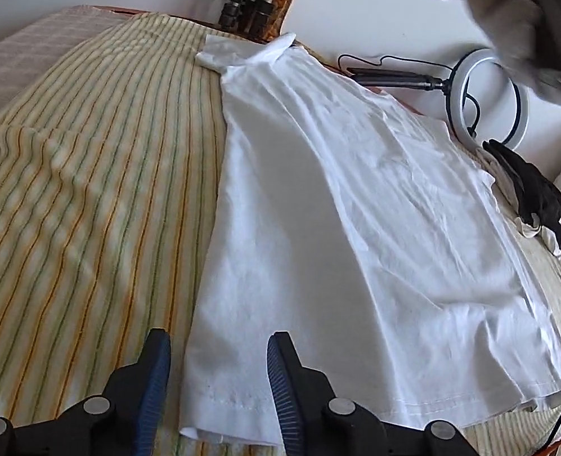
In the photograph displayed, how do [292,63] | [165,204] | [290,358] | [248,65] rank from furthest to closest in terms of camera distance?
[292,63], [248,65], [165,204], [290,358]

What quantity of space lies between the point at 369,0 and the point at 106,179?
1.852 ft

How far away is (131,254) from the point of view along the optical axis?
13.5cm

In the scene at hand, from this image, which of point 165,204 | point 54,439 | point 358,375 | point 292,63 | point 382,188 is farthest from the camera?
point 292,63

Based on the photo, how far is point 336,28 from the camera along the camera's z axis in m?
0.532

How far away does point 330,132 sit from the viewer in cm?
30.0

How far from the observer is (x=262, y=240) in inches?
6.52

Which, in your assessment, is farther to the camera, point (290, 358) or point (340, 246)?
point (340, 246)

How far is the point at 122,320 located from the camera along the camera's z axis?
113mm

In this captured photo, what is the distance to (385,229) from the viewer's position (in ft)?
0.742

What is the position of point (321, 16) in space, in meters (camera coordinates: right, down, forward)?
(0.086, -0.361, 0.512)

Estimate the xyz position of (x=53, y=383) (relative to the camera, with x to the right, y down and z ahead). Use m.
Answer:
(-0.072, 0.050, 0.085)

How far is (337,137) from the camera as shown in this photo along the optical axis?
0.301m

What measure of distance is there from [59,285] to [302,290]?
10.3 cm

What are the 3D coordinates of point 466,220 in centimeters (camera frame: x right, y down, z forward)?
(19.6, -1.1, 32.4)

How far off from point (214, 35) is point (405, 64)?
0.386 m

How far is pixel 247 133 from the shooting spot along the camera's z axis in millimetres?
236

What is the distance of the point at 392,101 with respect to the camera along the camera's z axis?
0.529 meters

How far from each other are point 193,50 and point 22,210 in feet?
0.951

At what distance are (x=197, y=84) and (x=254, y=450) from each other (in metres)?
0.276

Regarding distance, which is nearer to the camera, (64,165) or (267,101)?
(64,165)

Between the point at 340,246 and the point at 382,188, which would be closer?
the point at 340,246

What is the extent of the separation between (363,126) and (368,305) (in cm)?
25.4
